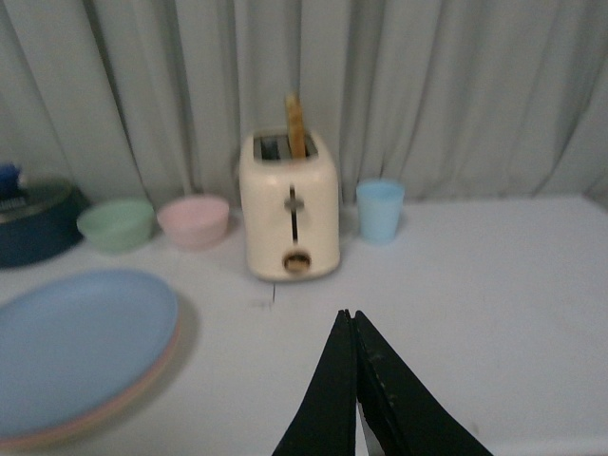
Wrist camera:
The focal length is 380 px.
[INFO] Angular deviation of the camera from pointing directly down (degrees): 61°
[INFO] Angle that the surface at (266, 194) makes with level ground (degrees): 83°
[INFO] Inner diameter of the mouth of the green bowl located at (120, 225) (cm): 11.1cm
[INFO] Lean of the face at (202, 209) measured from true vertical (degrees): 37°
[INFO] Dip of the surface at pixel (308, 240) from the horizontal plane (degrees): 87°
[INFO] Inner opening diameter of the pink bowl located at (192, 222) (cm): 11.5cm
